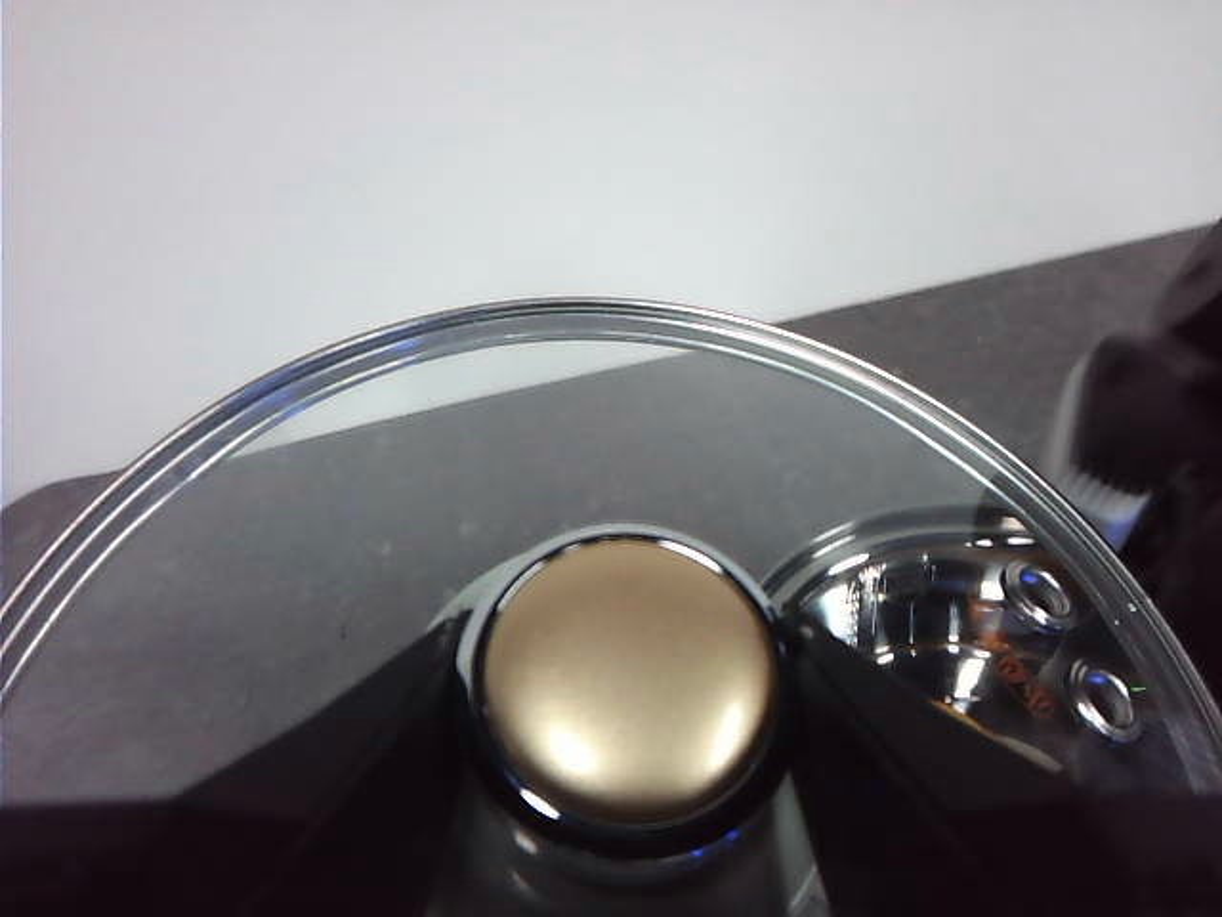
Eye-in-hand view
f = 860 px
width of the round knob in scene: 3.4 centimetres
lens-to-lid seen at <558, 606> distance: 10.5 centimetres
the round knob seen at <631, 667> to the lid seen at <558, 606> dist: 1.2 centimetres
